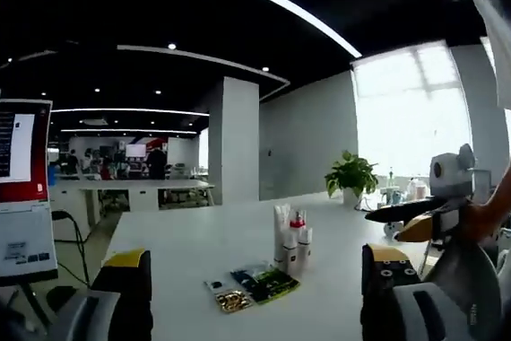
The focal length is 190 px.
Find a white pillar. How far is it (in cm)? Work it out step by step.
Pixel: (234, 139)
Edge pixels: (210, 140), (258, 140)
Apparent span = 258 - 210 = 48 px
True span ≈ 83.0 cm
Depth = focal length × true span / apparent span = 190 × 83.0 / 48 = 328.5 cm
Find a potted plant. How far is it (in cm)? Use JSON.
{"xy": [350, 175], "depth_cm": 109.8}
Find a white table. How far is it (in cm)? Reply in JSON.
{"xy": [182, 247], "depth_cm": 55.7}
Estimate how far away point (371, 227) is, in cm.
68.3
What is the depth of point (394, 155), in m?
1.971
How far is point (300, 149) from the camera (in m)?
3.262
